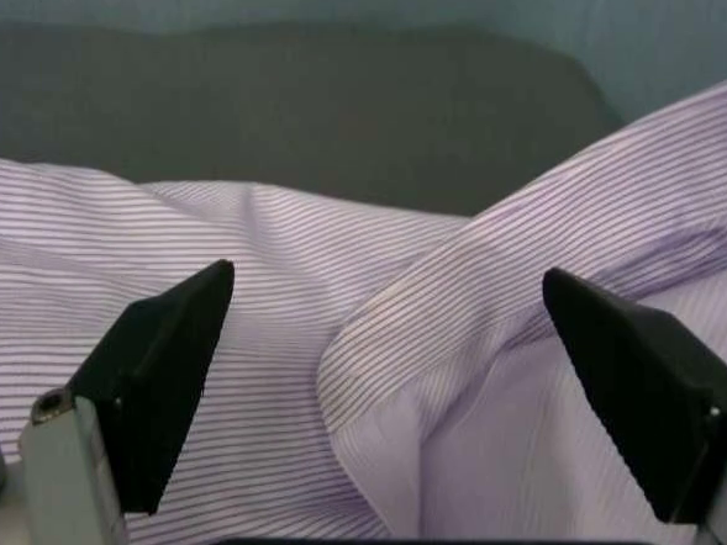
Question: For the log: distance between the surface at (648, 73) and the surface at (609, 25)? Roughly is fine.
Answer: Around 0.06 m

Question: What's the depth to the surface at (559, 14)? Roughly is fine.
Answer: Around 0.48 m

Question: Is the camera closer to the surface at (715, 69) than to the surface at (605, 36)? Reply YES or NO.
Answer: YES

Question: Range to the surface at (609, 25)? Roughly is fine.
Answer: Around 0.45 m

Question: What's the camera's distance to the surface at (631, 45)? Roughly is fine.
Answer: Around 0.44 m

Question: How far is the surface at (596, 12) from where the picture was taken? Roughly is fine.
Answer: Around 0.46 m

Question: How far apart, point to point, are the surface at (605, 36) and the surface at (596, 12)? Roughly is fine.
Answer: Around 0.02 m

